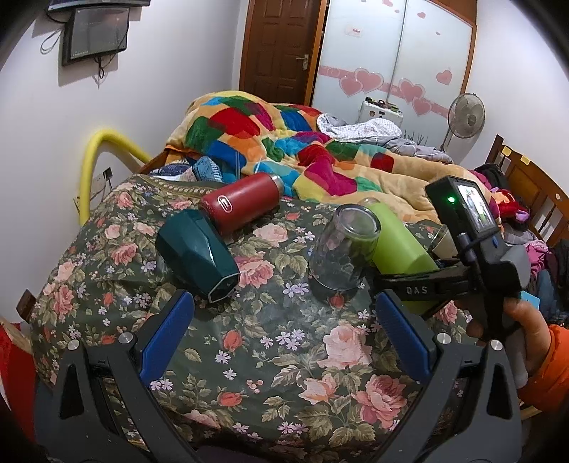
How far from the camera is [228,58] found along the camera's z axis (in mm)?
1955

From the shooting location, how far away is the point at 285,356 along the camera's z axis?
191 millimetres

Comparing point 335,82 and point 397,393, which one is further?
point 335,82

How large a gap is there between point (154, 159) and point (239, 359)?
2.434ft

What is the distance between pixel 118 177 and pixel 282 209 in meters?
1.290

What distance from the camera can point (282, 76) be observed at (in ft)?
7.165

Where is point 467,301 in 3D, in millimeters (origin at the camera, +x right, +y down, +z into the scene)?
(151, 59, 127)

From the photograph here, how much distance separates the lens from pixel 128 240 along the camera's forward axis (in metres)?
0.305

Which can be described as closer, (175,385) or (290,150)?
(175,385)

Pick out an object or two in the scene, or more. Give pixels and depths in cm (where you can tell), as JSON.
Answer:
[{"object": "dark teal cup", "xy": [199, 253], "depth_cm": 19.9}, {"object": "floral cloth", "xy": [270, 356], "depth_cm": 18.9}, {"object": "clear glass", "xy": [341, 249]}, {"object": "red flask", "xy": [238, 203], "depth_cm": 27.5}, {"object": "colourful blanket", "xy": [284, 142], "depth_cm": 77.6}, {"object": "green cup", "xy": [401, 246], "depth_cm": 23.3}]

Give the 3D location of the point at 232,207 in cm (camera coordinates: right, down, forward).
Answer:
(-6.6, -2.8, 26.9)

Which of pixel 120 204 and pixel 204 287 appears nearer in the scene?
pixel 204 287

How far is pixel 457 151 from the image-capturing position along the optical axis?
1.565 m

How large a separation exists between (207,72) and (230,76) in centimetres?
64.1

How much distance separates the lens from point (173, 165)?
2.081ft

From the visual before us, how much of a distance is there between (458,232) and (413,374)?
0.133 meters

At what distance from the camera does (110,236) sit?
0.985 ft

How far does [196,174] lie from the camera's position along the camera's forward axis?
0.574m
